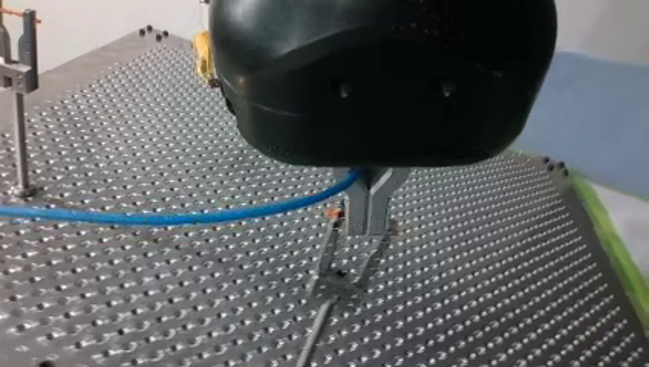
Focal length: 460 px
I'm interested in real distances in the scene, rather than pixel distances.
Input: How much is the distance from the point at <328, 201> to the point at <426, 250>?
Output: about 5.0 inches
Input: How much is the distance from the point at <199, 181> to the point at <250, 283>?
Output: about 6.2 inches
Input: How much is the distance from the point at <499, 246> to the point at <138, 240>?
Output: about 16.5 inches
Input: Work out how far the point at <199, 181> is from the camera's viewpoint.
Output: about 20.3 inches
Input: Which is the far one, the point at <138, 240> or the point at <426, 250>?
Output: the point at <426, 250>
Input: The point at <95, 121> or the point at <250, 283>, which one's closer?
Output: the point at <250, 283>
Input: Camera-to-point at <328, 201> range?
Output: about 21.8 inches
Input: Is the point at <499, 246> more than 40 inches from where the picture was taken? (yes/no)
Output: no
